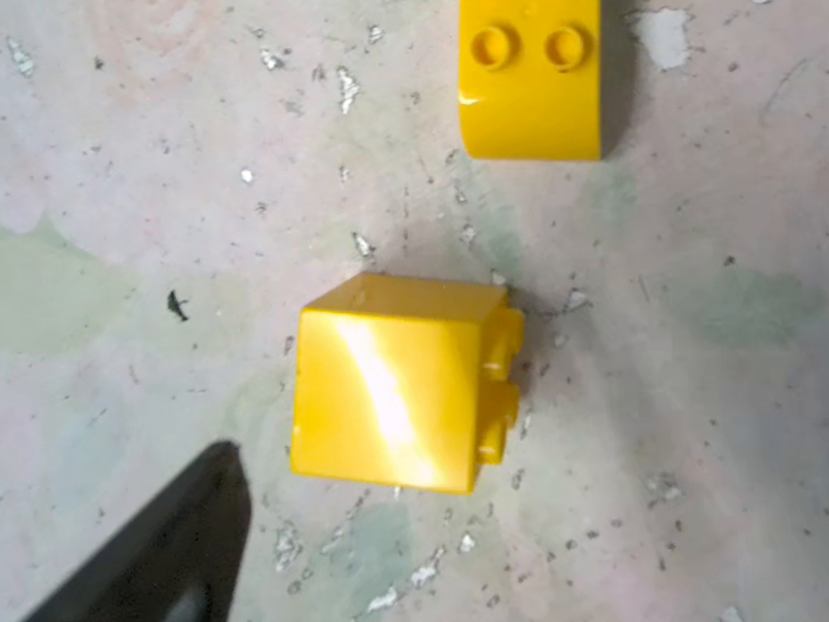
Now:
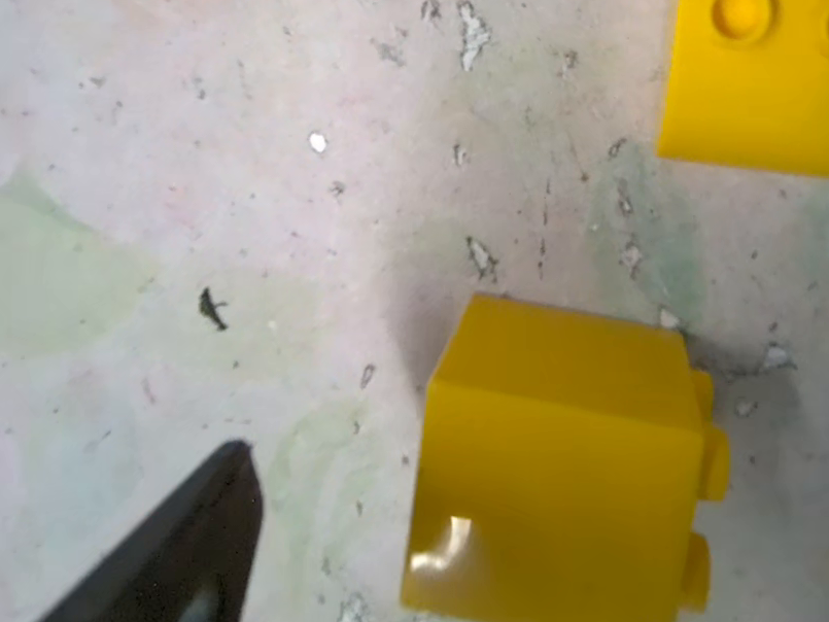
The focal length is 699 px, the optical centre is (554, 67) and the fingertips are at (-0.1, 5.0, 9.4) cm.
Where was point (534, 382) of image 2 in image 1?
[375, 307]
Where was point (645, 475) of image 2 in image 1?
[444, 359]
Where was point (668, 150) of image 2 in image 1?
[475, 151]
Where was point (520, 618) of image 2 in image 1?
[368, 472]
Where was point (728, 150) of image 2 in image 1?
[507, 145]
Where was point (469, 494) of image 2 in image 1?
[325, 384]
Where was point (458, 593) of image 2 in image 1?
[325, 456]
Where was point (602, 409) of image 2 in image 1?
[415, 315]
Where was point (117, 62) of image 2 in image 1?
[109, 133]
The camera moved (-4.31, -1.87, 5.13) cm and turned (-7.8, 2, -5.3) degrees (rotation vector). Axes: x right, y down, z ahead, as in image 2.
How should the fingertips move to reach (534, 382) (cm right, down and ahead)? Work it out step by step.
Same point in image 1: (375, 307)
Lens distortion: small
With the camera's turn undone = (375, 307) rotated by (7.8, -2, 5.3) degrees = (339, 189)
Shift in x = 339 − 534 = -195 px
Pixels from centre = 339 − 554 = -215 px
Depth = (focal length × move right − pixels from centre × move ahead) / shift = (699 × (-4.31) − (-215) × 5.13) / (-195) = (-3012.69 − (-1102.95)) / (-195) = -1909.74 / (-195) = 9.8 cm
Right of the camera ≈ -0.3 cm
Down from the camera ≈ 4.1 cm
From the fingertips = (right, down, depth) − fingertips = (-0.3, 4.1, 9.8) − (-0.1, 5.0, 9.4) = (-0.2, -0.9, 0.4) cm
Between the fingers? maybe
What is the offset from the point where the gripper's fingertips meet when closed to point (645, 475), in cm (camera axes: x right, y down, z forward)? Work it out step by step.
Same point in image 1: (444, 359)
Lens distortion: small
With the camera's turn undone = (444, 359) rotated by (7.8, -2, 5.3) degrees = (403, 242)
Shift in x = 403 − 645 = -242 px
Pixels from centre = 403 − 554 = -151 px
Depth = (focal length × move right − pixels from centre × move ahead) / shift = (699 × (-4.31) − (-151) × 5.13) / (-242) = (-3012.69 − (-774.63)) / (-242) = -2238.06 / (-242) = 9.2 cm
Right of the camera ≈ 1.2 cm
Down from the camera ≈ 5.0 cm
From the fingertips = (right, down, depth) − fingertips = (1.2, 5.0, 9.2) − (-0.1, 5.0, 9.4) = (1.3, 0.0, -0.2) cm
Between the fingers? yes
